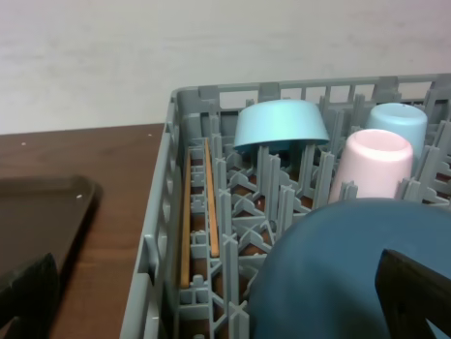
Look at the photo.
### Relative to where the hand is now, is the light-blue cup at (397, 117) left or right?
right

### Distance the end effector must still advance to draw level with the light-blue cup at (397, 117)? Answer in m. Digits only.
0.250

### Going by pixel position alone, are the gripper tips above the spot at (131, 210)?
no

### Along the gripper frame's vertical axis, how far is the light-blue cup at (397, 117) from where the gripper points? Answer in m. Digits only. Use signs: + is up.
-0.022

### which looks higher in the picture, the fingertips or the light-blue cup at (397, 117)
the light-blue cup at (397, 117)

